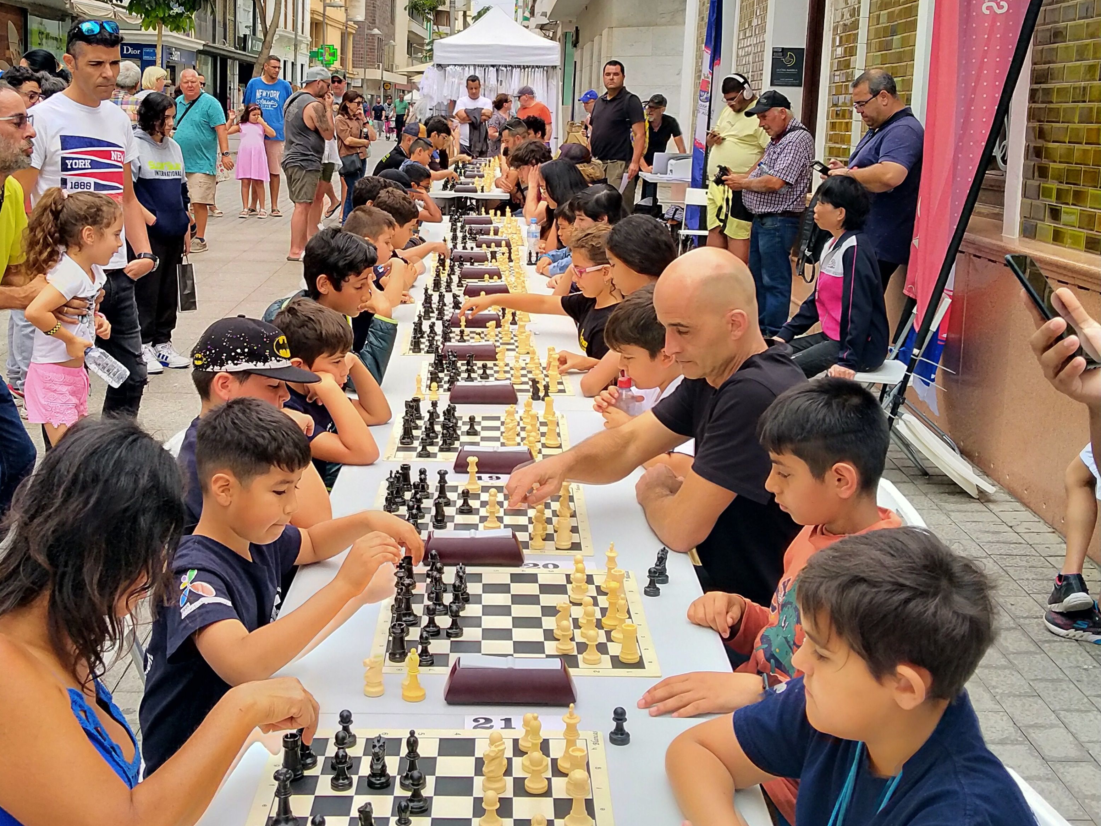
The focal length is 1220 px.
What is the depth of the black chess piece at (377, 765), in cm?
203.1
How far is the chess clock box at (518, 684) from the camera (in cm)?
235.2
